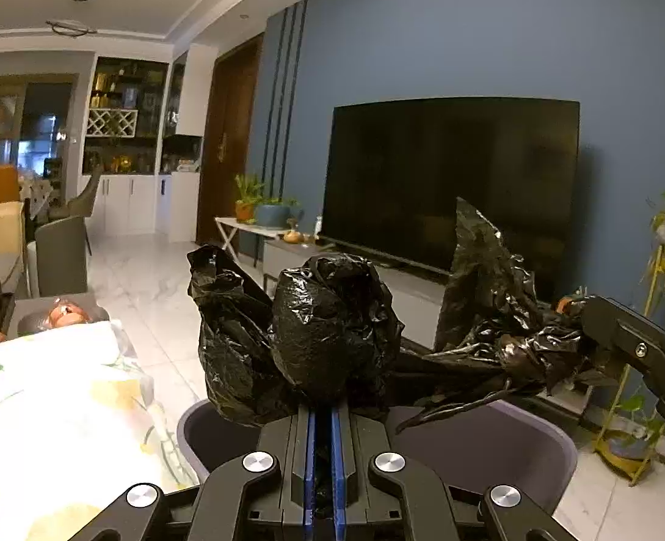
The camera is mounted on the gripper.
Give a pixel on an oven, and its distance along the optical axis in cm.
No oven visible.
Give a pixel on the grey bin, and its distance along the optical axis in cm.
(529, 448), 24.2 cm
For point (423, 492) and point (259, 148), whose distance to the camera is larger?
Point (259, 148).
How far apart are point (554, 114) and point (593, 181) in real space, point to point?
30.6 cm.
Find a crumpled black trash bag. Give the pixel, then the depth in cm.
(327, 332), 10.0 cm
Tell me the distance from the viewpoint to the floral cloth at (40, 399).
23.0 cm.
